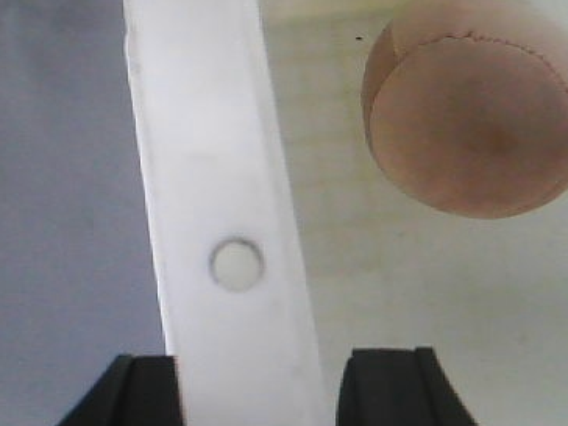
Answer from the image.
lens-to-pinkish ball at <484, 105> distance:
268 millimeters
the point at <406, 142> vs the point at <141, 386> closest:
the point at <141, 386>
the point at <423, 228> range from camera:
324 millimeters
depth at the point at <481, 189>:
285 millimeters
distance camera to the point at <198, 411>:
89 millimeters
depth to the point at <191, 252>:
92 millimeters
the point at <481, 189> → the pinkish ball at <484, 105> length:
33 millimeters
